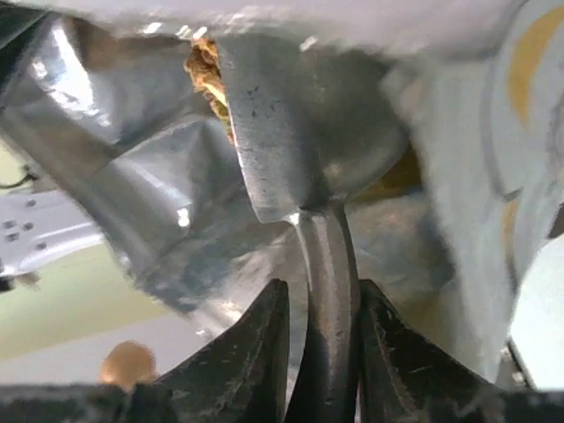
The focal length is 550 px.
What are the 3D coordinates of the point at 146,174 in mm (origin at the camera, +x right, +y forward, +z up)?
(-50, 207, 14)

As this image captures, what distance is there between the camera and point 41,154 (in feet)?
0.666

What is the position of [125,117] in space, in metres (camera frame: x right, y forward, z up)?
(-0.057, 0.207, 0.035)

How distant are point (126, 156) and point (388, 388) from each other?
158mm

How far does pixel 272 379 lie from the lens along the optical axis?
0.281ft

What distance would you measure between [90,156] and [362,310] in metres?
0.135

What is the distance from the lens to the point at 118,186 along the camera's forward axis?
20.8cm

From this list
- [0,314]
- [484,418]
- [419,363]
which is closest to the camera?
[484,418]

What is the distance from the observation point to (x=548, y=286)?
35.2 cm

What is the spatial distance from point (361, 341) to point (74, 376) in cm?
211.5

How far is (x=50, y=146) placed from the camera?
0.203 meters

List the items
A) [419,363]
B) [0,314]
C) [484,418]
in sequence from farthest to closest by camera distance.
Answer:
1. [0,314]
2. [419,363]
3. [484,418]

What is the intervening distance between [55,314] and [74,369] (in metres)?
0.212

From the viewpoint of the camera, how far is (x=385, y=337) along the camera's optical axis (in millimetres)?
97

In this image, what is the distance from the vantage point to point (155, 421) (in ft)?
0.122

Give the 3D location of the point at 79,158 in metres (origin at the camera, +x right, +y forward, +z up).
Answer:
(-0.074, 0.206, 0.019)

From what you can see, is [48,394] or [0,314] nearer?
[48,394]

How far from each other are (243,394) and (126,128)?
0.155 m

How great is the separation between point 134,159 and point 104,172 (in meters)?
0.012

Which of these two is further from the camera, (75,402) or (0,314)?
(0,314)

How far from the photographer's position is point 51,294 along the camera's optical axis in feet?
6.364

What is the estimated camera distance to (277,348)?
0.099 meters

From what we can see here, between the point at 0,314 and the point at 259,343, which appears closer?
the point at 259,343
